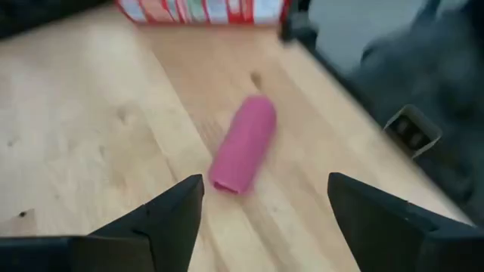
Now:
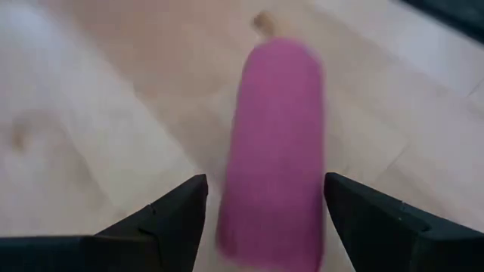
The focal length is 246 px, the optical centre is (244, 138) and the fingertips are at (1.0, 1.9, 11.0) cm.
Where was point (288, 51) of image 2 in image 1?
[259, 103]
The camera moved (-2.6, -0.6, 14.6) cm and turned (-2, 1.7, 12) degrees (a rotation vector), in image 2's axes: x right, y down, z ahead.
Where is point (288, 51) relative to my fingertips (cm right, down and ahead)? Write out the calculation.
In image 1: (259, 103)
Lens distortion: small
With the camera's turn undone = (259, 103) rotated by (2, -1.7, -12) degrees = (243, 93)
Parallax in x = 243 - 288 = -45 px
Pixels from centre = 243 - 244 = -1 px
Depth = (focal length · move right - pixels from centre · move ahead) / parallax = (246 · (-2.6) - (-1) · 14.6) / (-45) = (-639.6 - (-14.6)) / (-45) = -625 / (-45) = 13.9 cm
Right of the camera = (x - centre x) · depth / focal length = (288 - 244) · 13.9 / 246 = 2.5 cm
Down from the camera = (y - centre y) · depth / focal length = (51 - 138) · 13.9 / 246 = -4.9 cm
Offset = (right, down, depth) - fingertips = (2.5, -4.9, 13.9) - (1.0, 1.9, 11.0) = (1.5, -6.8, 2.9) cm
Would closing now pinch that exact spot? no
